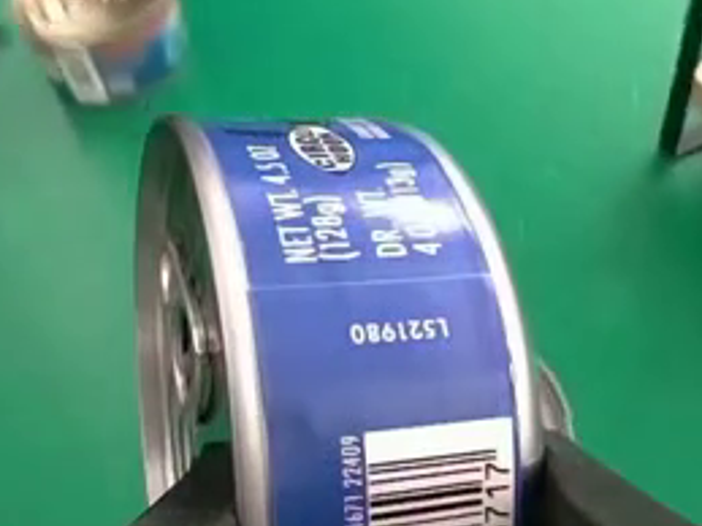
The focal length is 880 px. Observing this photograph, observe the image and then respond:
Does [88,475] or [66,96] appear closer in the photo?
[88,475]

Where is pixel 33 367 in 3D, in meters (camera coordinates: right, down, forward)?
(-0.135, 0.044, 0.367)

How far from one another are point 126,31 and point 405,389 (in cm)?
39.1

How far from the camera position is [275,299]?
0.088 m

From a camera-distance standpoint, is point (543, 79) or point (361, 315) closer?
point (361, 315)

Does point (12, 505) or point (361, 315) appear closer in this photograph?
point (361, 315)

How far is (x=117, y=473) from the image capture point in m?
0.331

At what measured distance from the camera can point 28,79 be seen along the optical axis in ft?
1.609

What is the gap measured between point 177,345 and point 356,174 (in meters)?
0.044

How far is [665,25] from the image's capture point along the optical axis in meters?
0.455

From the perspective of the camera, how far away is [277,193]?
0.315 ft

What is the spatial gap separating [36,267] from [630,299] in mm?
260

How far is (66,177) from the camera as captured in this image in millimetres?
438

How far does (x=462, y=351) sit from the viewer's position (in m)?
0.090

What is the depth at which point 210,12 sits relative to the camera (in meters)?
0.509

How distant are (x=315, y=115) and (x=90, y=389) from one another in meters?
0.177

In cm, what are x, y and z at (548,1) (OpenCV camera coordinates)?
(10.3, -13.5, 47.7)

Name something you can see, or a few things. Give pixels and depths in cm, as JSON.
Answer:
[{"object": "blue-sided can", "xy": [364, 367], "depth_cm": 8.7}]
